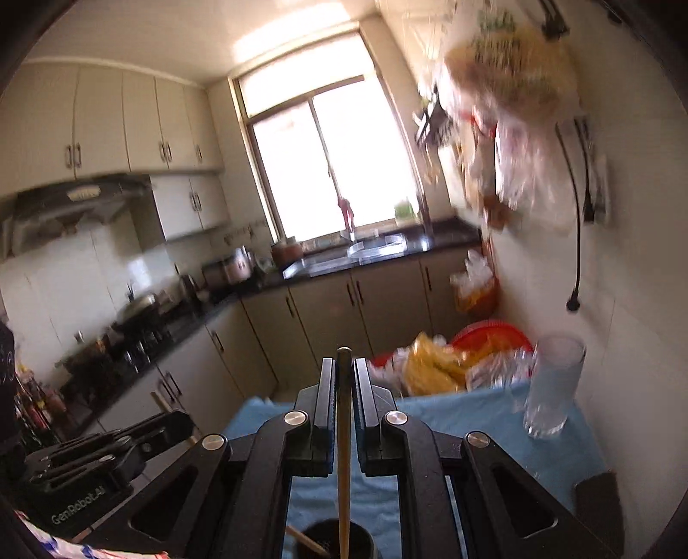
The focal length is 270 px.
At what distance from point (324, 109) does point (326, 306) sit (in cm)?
146.6

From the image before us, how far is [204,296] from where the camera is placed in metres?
1.63

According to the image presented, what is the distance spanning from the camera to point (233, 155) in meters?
1.76

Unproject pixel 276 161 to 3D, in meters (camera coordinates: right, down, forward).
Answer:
(-0.497, -1.072, 1.847)

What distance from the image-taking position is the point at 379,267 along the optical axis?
1326mm

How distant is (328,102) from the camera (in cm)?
158.7

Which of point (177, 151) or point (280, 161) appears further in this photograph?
point (280, 161)

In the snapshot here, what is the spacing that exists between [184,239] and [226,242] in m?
0.37

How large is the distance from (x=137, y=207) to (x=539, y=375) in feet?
6.51

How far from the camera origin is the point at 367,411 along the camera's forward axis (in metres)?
0.08

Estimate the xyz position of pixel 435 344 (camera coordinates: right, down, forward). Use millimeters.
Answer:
(296, 146, 772)

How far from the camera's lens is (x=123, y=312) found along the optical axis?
100.2cm

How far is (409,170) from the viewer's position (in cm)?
161.9

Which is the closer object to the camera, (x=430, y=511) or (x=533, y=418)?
(x=430, y=511)

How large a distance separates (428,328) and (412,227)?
2.449 ft

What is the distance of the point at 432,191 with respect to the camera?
1530 millimetres

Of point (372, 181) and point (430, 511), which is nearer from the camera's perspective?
point (430, 511)
